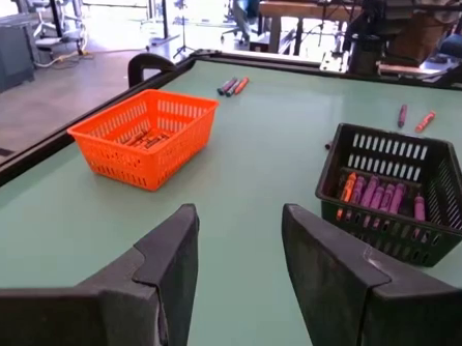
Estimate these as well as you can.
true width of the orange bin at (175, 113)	17.7 cm
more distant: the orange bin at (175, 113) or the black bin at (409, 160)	the orange bin
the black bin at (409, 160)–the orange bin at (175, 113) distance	29.6 cm
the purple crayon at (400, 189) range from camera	36.6 cm
